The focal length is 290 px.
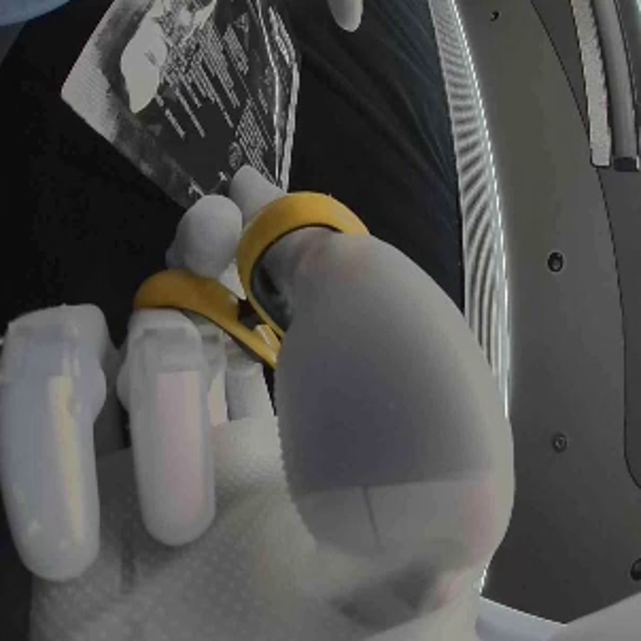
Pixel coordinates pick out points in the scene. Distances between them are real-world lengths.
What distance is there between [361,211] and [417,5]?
1.595m

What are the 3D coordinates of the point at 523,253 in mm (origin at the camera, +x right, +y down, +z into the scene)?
(972, -225, 1174)

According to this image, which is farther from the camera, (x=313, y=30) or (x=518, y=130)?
(x=518, y=130)

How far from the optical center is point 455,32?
140.0 cm

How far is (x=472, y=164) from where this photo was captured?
4.461 feet

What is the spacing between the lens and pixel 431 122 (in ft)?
4.325

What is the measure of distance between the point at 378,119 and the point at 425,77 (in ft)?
2.138

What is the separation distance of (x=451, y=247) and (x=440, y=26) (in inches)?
52.18

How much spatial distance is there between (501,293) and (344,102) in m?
0.997

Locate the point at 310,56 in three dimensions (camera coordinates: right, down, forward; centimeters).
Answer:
(-1.0, -73.1, 81.9)

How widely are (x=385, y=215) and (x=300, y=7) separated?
28.26 inches

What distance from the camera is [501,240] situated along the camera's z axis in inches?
49.15

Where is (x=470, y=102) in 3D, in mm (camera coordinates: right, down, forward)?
(909, -970, 1357)

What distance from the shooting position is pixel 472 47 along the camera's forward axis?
133.1 cm

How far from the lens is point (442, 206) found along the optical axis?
1.307 metres

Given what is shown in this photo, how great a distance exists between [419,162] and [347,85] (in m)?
0.460

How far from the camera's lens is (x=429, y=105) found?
132.7 centimetres

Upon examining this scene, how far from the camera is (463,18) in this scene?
1355 mm

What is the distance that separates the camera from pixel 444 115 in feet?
4.690

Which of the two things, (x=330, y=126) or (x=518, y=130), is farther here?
(x=518, y=130)
